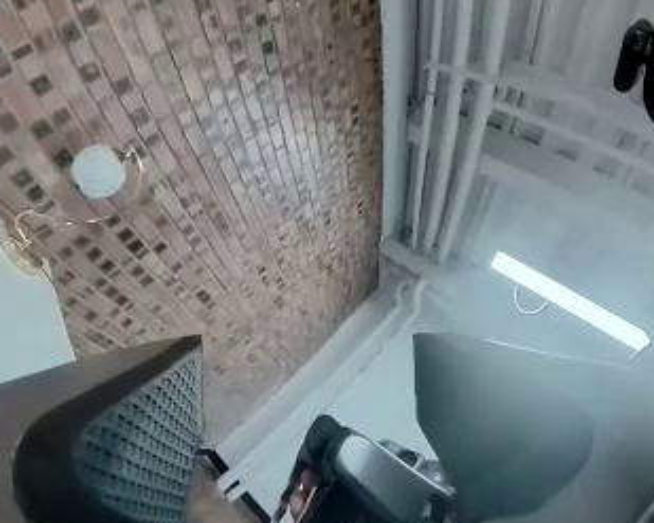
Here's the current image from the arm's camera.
Tell me which of the point at (75,214) and the point at (142,34) is more distant from the lens. Answer in a sentence.
The point at (75,214) sits farther back.
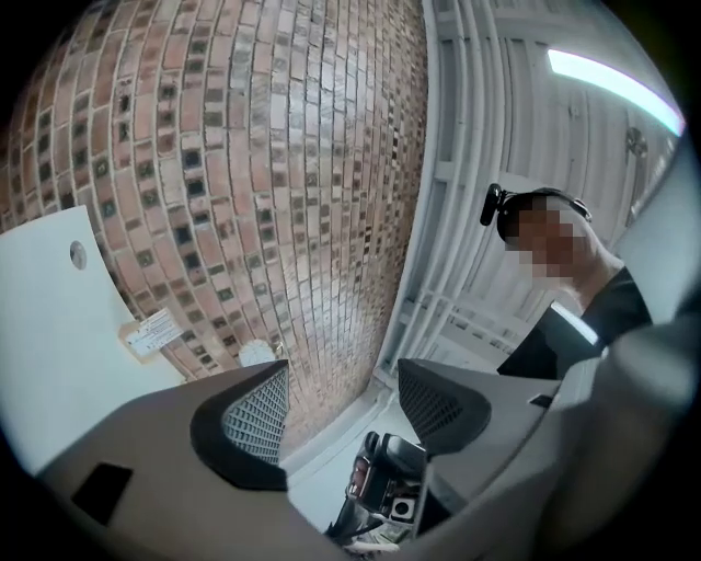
Tell me which of the point at (341,183) and the point at (370,266) is more distant from the lens. Answer in a sentence.
The point at (370,266) sits farther back.
